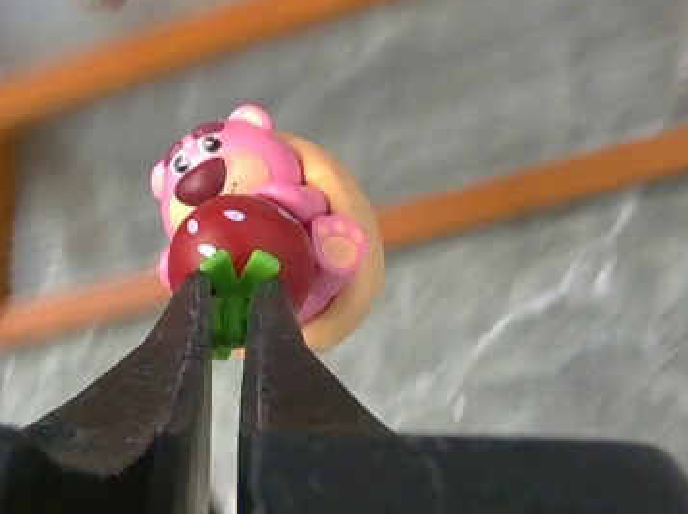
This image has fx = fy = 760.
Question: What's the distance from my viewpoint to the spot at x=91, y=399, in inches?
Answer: The spot at x=91, y=399 lies at roughly 3.4 inches from the camera.

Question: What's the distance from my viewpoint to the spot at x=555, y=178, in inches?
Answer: The spot at x=555, y=178 lies at roughly 15.2 inches from the camera.

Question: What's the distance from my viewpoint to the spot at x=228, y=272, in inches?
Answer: The spot at x=228, y=272 lies at roughly 5.8 inches from the camera.

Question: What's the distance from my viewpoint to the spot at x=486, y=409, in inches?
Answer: The spot at x=486, y=409 lies at roughly 14.7 inches from the camera.

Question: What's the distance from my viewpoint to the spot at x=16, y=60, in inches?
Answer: The spot at x=16, y=60 lies at roughly 20.6 inches from the camera.

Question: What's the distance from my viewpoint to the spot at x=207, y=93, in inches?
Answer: The spot at x=207, y=93 lies at roughly 18.7 inches from the camera.

